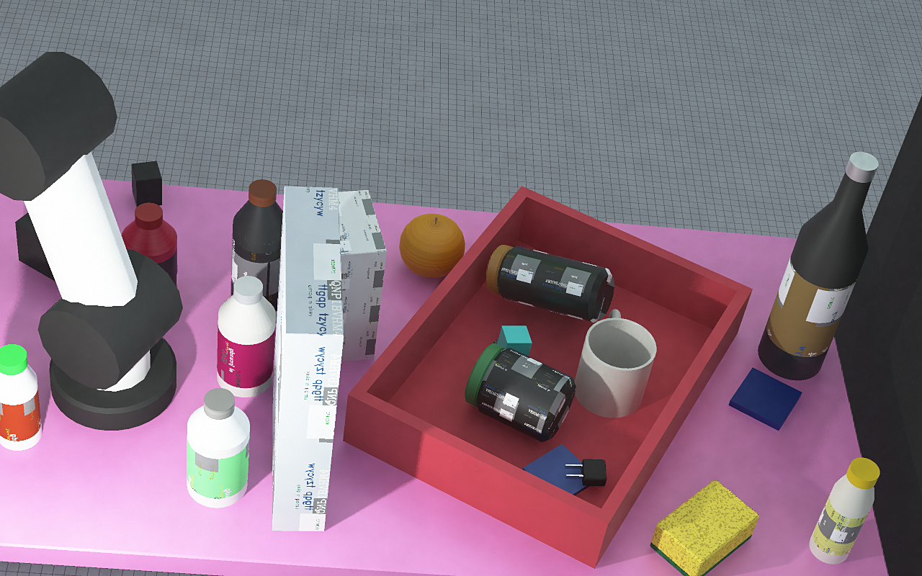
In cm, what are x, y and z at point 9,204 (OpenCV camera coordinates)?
(-53.4, -9.8, 196.1)

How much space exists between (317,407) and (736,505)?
18.46 inches

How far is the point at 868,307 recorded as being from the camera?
2068 millimetres

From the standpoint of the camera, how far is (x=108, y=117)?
62.50 inches

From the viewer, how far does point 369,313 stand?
5.906 ft

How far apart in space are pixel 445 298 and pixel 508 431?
0.17m

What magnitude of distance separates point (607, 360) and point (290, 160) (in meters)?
1.30

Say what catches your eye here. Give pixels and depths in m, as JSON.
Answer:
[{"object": "block", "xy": [146, 183], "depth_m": 1.958}, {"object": "cube", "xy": [515, 338], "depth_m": 1.826}]

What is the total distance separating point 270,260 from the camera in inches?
71.75

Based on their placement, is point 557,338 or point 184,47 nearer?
point 557,338

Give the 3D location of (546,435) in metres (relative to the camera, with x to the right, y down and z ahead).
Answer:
(0.091, 0.157, 1.762)

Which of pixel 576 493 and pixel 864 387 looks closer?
pixel 576 493

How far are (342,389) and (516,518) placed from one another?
0.25m

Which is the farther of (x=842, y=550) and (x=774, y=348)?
(x=774, y=348)

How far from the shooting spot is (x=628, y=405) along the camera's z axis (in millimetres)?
1823

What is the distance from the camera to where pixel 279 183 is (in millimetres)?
2993

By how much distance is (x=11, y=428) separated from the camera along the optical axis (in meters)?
1.68

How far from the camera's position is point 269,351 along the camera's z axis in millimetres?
1763
